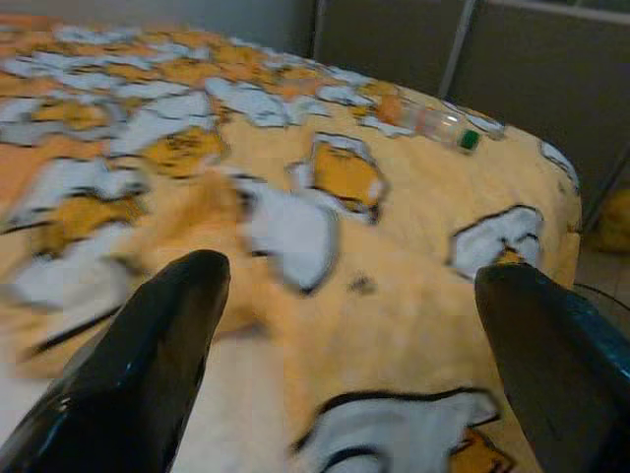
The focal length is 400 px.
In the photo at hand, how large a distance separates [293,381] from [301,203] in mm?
151

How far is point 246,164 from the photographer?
0.484m

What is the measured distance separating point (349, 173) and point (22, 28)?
95.4cm

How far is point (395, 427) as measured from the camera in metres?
0.289

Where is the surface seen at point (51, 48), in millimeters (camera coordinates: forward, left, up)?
(845, 564, 397)

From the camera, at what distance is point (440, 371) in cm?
32.2

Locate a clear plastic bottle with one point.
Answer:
(433, 121)

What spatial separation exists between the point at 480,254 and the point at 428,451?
22.4 cm

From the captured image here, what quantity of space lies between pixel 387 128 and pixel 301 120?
0.473ft

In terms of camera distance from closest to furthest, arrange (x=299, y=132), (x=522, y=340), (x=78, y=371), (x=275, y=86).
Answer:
(x=78, y=371) → (x=522, y=340) → (x=299, y=132) → (x=275, y=86)

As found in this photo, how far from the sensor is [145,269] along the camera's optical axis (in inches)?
11.27

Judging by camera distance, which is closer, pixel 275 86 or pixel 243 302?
pixel 243 302

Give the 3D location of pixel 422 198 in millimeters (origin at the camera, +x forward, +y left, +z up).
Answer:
(493, -130, 46)

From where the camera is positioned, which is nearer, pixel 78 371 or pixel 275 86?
pixel 78 371

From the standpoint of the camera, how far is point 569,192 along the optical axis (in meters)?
0.731

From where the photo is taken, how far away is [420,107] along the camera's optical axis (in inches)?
26.24

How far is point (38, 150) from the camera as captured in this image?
0.449 metres

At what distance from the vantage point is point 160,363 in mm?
64
